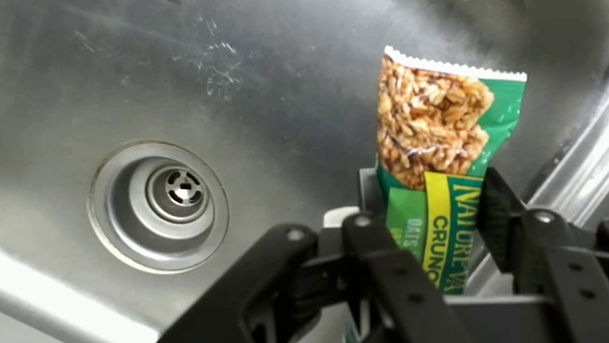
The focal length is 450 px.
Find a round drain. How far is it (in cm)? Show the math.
Pixel: (159, 213)
Opposite edges: (95, 176), (221, 239)
Apparent span = √((221 - 95)² + (239 - 176)²) = 141 px
Actual span ≈ 11.5 cm
Distance = focal length · actual span / apparent span = 450 · 11.5 / 141 = 36.7 cm
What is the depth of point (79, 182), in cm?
37.0
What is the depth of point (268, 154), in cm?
35.1
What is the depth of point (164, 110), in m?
0.347
